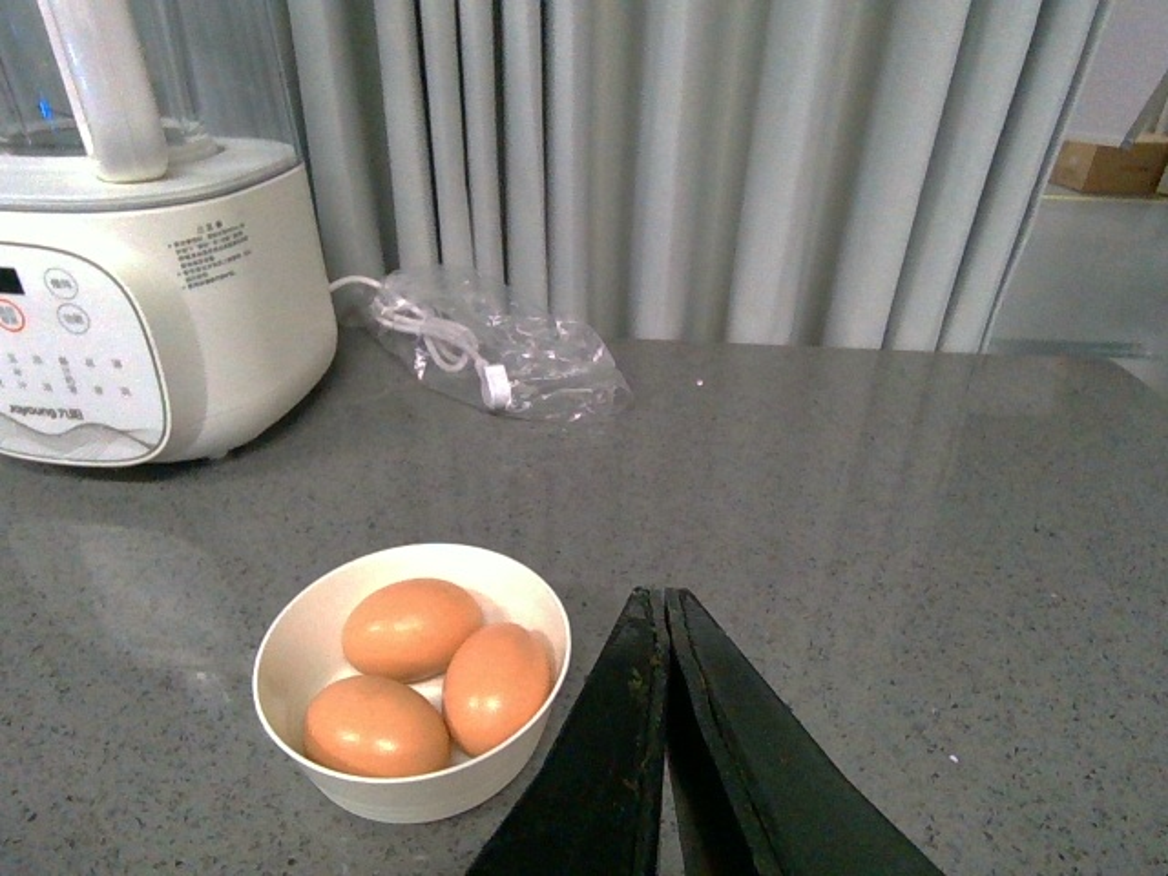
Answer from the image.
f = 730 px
**Question:** how wide would u say the brown egg near <497, 685> is
In centimeters, please.
**Answer:** 4.7 cm

**Question:** Depth estimate for the bowl, please. In centimeters, please.
**Answer:** 29.0 cm

